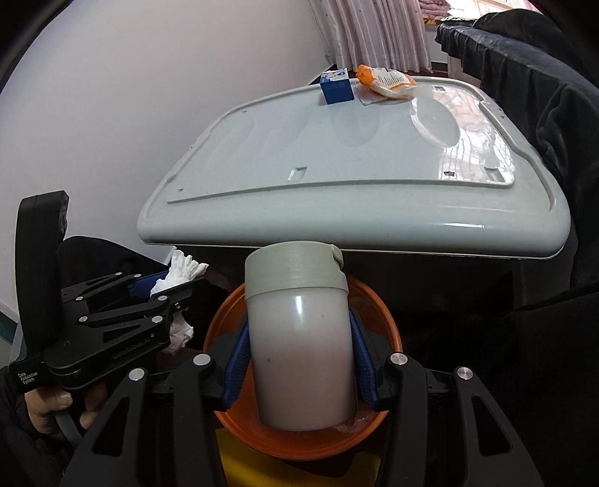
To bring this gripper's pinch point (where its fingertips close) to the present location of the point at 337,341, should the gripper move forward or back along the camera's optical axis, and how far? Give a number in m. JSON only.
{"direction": "back", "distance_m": 0.047}

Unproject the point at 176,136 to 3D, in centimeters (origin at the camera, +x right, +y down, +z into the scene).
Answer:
(-42.9, -41.7, 61.8)

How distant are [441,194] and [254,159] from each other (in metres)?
0.256

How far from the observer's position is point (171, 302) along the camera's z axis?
0.138 metres

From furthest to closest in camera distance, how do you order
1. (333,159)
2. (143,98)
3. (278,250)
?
(143,98) > (333,159) > (278,250)

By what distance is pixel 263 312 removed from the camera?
0.090m

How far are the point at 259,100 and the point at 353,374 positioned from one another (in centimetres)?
61.9

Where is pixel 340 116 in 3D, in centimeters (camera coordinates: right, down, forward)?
(6.3, -23.0, 31.7)

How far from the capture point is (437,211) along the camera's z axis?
0.170 metres

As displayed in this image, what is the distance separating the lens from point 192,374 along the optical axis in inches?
2.55

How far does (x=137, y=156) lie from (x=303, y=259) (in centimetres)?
72.5

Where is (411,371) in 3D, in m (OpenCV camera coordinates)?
(0.037, 0.038, 0.066)

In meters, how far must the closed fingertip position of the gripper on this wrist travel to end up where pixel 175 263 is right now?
0.124

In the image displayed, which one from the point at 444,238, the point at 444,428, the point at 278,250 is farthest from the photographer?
the point at 444,238

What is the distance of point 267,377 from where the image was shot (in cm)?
8.2

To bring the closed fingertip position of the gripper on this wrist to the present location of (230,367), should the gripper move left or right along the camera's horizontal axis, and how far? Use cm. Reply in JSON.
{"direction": "left", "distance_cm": 2.7}

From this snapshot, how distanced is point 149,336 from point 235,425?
0.630ft

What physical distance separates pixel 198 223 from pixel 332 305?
0.235m

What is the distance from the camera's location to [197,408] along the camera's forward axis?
0.051m

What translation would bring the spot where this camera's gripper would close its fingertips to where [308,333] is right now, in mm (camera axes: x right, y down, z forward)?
(1, -10, -49)

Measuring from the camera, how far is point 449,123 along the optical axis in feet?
0.777

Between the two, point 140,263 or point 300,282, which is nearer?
point 300,282

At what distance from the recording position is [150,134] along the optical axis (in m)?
0.530

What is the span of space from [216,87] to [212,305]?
2.775ft

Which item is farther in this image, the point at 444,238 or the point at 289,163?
the point at 289,163

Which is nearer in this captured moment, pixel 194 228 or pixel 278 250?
pixel 278 250

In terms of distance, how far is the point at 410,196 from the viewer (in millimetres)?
191
